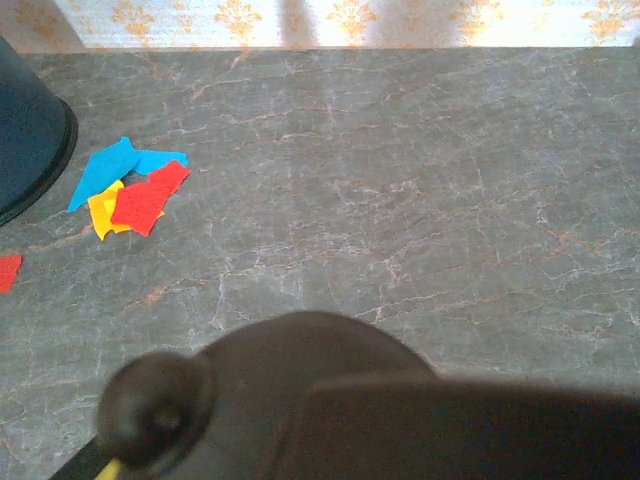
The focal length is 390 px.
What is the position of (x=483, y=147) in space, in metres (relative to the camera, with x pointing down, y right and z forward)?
(-0.089, 0.160, 0.391)

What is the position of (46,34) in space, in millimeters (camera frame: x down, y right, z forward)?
(-281, -385, 538)

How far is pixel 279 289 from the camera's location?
0.334 m

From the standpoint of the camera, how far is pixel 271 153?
412mm

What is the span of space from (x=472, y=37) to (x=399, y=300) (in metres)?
0.342

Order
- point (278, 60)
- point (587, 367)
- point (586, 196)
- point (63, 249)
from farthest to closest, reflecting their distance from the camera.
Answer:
point (278, 60)
point (63, 249)
point (586, 196)
point (587, 367)

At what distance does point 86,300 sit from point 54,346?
0.143 feet

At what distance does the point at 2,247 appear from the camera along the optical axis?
383 millimetres

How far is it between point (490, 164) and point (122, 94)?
44.0cm

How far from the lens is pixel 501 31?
17.77 inches

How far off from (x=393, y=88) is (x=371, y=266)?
0.743 ft

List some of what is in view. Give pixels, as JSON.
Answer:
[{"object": "dark brush", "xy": [301, 401]}]

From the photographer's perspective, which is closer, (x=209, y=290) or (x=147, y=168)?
(x=209, y=290)

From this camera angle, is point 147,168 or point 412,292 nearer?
point 412,292

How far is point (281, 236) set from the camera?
0.360 m

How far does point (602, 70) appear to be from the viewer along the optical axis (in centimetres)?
43.0

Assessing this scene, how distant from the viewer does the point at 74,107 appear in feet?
1.575

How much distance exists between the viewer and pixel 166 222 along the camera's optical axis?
1.247 ft
